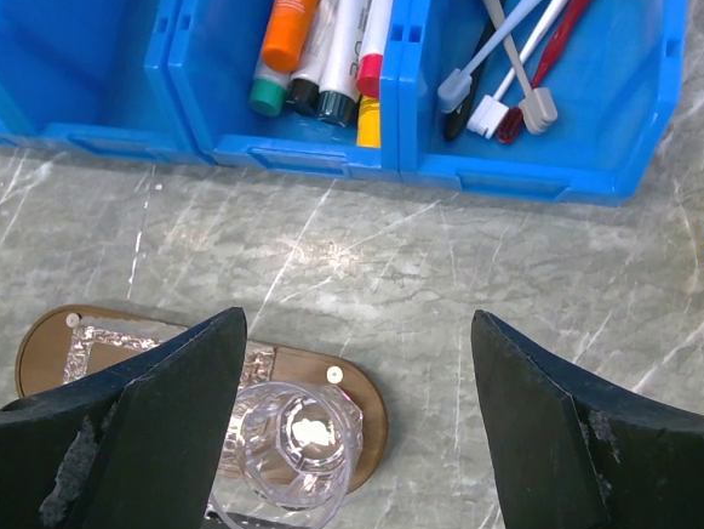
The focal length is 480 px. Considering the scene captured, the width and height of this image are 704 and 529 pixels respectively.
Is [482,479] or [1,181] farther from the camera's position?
[1,181]

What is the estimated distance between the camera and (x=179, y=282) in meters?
0.410

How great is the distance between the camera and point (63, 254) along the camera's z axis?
43.7 centimetres

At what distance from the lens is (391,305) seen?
0.370 metres

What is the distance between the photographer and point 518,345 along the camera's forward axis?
4.24 inches

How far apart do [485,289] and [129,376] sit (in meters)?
0.302

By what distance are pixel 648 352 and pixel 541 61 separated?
23.3 cm

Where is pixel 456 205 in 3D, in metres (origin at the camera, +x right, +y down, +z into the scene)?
(0.082, -0.046, 0.371)

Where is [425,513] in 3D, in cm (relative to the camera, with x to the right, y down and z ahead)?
(5.4, 18.2, 34.4)

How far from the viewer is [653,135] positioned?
0.260m

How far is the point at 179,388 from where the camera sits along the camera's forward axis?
4.05 inches

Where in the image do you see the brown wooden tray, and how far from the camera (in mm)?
[49,343], 395 mm

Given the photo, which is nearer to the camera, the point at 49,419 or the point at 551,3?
the point at 49,419

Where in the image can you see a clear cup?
(293, 460)

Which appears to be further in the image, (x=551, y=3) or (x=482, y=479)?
(x=551, y=3)

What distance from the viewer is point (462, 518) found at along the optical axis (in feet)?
1.111

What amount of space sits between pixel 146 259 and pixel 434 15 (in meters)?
0.303

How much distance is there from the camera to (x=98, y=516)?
0.075 meters

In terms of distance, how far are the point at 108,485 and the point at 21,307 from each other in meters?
0.445
